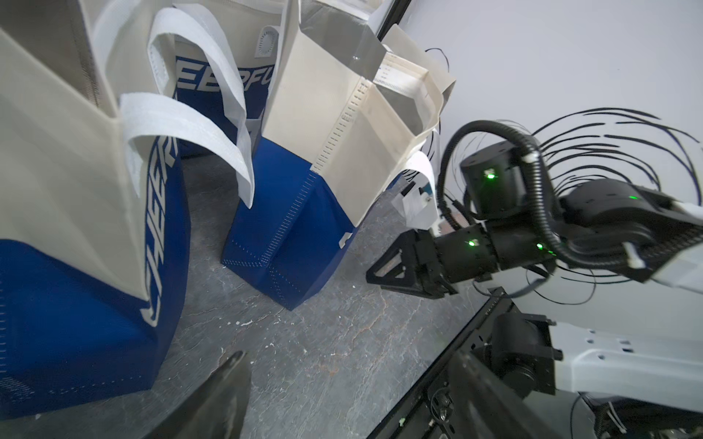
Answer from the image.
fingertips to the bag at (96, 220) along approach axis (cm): 1.4
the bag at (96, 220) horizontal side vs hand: left
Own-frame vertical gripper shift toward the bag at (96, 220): up
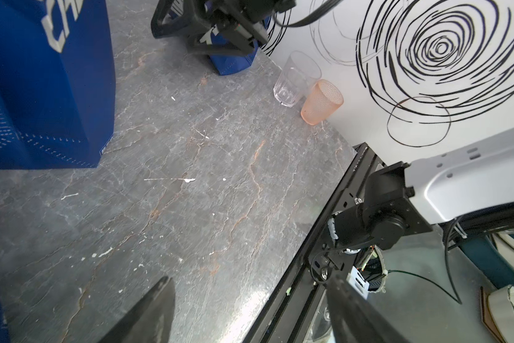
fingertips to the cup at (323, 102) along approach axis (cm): 40.2
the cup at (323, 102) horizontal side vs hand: right
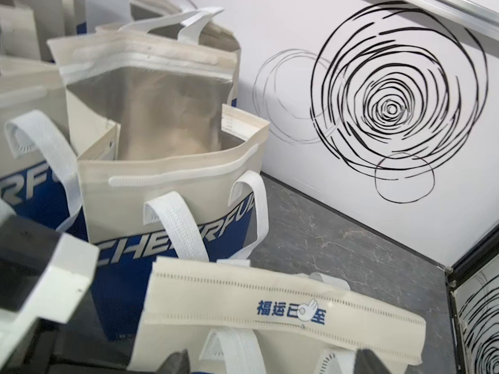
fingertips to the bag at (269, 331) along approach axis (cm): 7.6
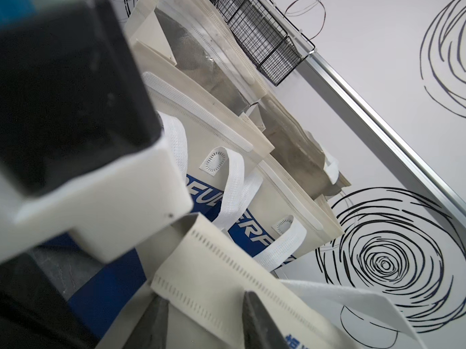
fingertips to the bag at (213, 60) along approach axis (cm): 26.7
